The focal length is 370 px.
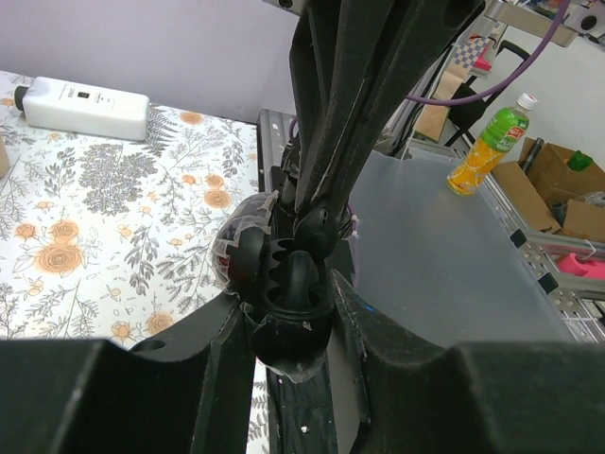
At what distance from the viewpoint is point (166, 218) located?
0.50 m

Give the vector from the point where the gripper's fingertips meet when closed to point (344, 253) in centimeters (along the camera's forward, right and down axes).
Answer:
(40.9, 7.6, 1.6)

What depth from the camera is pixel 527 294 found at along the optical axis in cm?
63.1

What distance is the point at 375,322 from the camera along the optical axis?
88mm

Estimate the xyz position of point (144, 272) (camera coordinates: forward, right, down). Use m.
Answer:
(0.434, -0.177, 0.050)

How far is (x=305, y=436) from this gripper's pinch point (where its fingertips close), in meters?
0.28

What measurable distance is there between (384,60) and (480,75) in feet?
5.01

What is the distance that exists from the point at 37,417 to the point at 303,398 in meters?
0.40

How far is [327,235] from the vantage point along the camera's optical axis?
131 mm

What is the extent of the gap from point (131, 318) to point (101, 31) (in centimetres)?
51.0

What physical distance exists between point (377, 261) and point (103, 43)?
1.944ft

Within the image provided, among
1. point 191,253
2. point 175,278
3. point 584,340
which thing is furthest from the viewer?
point 584,340

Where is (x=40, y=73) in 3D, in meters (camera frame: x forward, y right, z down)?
(0.655, -0.456, -0.281)

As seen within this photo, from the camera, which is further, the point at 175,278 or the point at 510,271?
the point at 510,271

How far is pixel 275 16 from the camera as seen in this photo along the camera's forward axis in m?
0.64

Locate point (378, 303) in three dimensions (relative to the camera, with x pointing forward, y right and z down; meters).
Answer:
(0.515, 0.116, 0.101)

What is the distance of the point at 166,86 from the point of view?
70.2cm

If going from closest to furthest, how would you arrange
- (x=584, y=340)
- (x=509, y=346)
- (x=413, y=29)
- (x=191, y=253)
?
(x=509, y=346)
(x=413, y=29)
(x=191, y=253)
(x=584, y=340)

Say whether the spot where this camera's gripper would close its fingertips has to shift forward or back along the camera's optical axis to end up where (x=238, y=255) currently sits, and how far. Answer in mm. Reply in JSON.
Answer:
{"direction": "back", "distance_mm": 40}

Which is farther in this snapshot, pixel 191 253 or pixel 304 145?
pixel 191 253

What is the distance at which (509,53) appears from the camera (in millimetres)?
1779

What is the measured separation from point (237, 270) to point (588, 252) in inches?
35.15

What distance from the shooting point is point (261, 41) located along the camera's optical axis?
0.67 meters

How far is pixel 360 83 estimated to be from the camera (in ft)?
0.38

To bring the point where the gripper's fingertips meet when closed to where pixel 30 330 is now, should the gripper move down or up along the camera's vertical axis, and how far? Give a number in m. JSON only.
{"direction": "down", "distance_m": 0.078}

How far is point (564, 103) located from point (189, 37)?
2245mm
